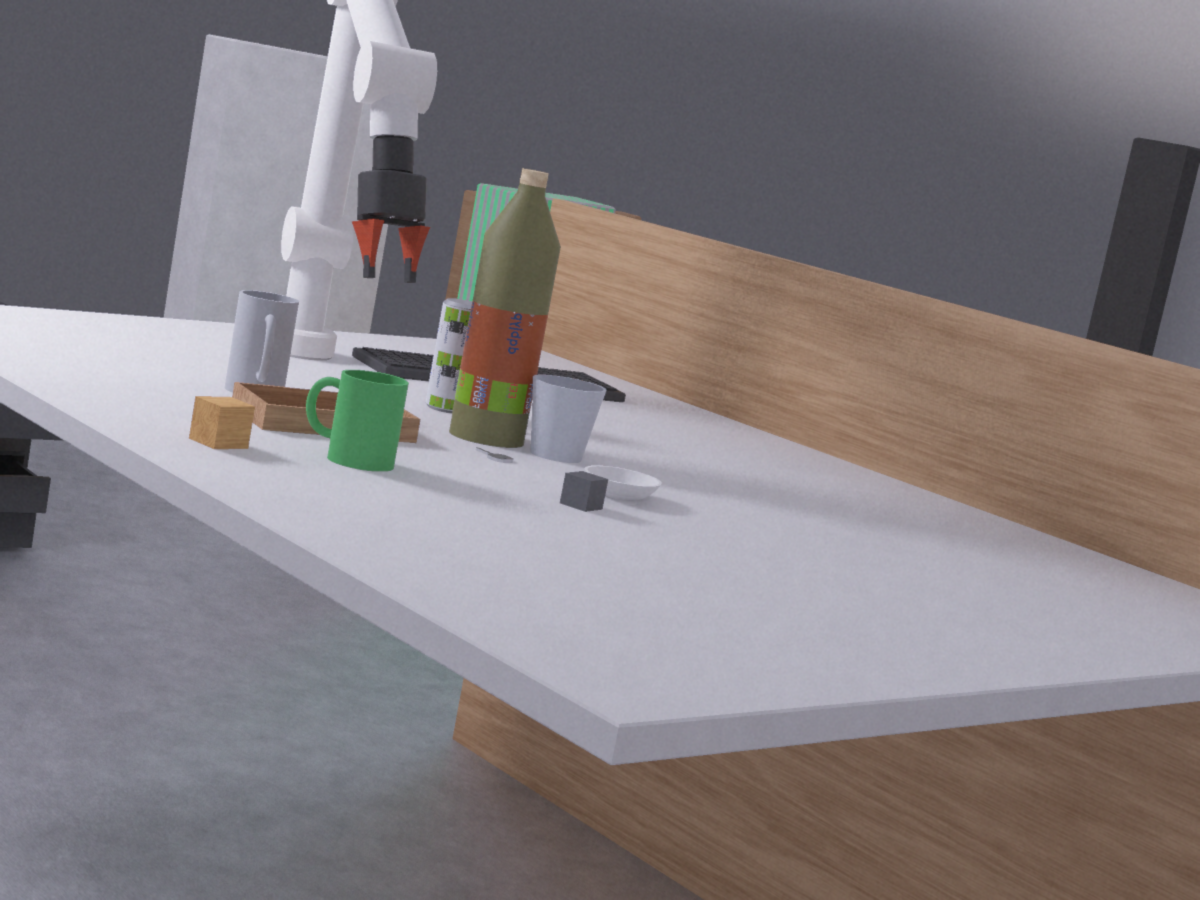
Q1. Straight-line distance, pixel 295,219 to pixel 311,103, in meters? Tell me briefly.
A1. Pixel 295,219 and pixel 311,103 sit about 2.23 metres from each other.

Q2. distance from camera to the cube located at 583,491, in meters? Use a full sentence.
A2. The estimated depth of the cube located at 583,491 from the camera is 1.96 metres.

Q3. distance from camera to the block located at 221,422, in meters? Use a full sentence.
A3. Looking through the camera, the block located at 221,422 is about 1.91 metres away.

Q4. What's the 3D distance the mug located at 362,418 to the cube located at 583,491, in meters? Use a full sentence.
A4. The direct distance between the mug located at 362,418 and the cube located at 583,491 works out to 0.23 metres.

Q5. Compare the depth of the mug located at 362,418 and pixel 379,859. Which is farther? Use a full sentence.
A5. Of the mug located at 362,418 and pixel 379,859, the more distant from the viewpoint is pixel 379,859.

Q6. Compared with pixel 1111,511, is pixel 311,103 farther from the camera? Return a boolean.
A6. True

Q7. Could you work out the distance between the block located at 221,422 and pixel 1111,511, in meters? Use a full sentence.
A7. From the block located at 221,422 to pixel 1111,511 it is 1.03 metres.

